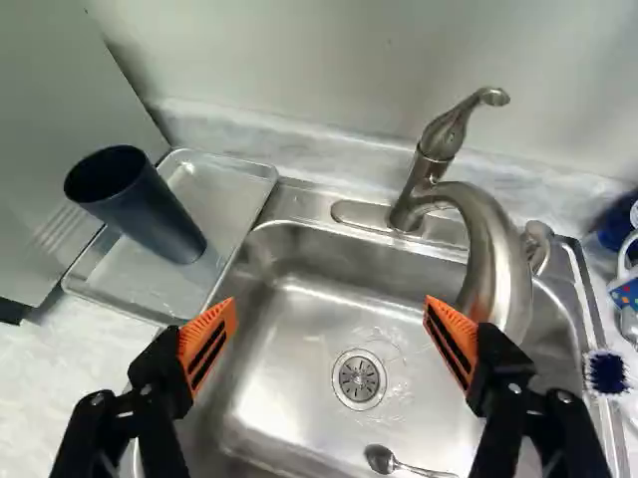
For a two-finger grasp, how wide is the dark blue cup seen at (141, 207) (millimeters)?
82 mm.
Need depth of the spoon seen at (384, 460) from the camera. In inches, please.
16.8 in.
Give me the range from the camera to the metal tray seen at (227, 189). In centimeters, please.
46.3 cm.
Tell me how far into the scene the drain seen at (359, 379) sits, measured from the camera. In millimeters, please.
498 mm.
